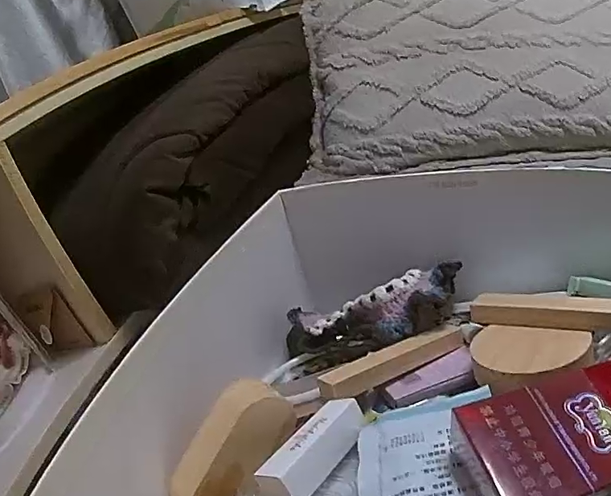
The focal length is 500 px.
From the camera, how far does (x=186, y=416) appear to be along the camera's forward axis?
0.253 m

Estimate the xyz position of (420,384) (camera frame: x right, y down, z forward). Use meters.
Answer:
(0.063, 0.074, 0.257)

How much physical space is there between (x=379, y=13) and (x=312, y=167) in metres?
0.264

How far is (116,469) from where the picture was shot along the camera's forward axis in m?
0.202

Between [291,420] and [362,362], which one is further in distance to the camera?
[362,362]

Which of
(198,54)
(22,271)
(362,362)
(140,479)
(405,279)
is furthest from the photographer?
(198,54)

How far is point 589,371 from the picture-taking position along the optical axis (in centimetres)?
17.2

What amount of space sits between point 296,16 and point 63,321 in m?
0.622

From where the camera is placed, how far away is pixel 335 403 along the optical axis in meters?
0.240

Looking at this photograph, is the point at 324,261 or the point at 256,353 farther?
the point at 324,261

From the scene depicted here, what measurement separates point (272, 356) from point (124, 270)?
238 millimetres

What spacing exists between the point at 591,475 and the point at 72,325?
51.1 centimetres

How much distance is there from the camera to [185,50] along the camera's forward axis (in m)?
0.723

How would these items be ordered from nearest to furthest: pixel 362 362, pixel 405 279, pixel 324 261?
pixel 362 362 → pixel 405 279 → pixel 324 261

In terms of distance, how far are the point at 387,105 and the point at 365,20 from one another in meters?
0.158

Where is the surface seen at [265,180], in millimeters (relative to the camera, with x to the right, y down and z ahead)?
(-56, -92, 668)

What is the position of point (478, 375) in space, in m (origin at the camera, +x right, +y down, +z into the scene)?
(0.087, 0.063, 0.233)

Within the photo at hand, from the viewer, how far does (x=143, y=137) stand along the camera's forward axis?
526 mm

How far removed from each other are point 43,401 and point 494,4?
761 millimetres

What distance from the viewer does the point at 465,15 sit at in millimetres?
646

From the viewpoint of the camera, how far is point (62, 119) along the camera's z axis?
0.680 meters

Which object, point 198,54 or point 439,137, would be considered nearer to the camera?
point 439,137

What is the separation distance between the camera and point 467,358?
26.3cm
